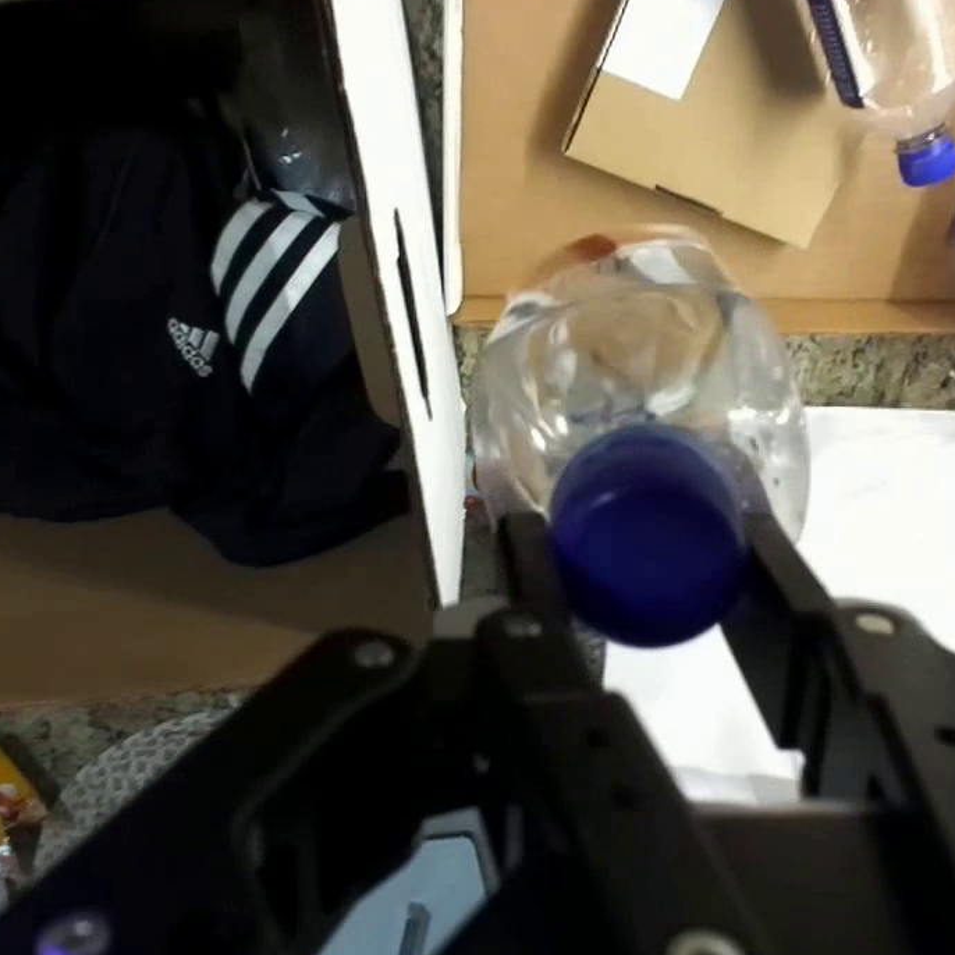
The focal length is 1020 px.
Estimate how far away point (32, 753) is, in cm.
72.0
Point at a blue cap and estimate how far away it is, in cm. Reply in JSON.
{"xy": [643, 511], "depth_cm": 15.0}
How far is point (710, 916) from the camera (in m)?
0.074
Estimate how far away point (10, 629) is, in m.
0.578
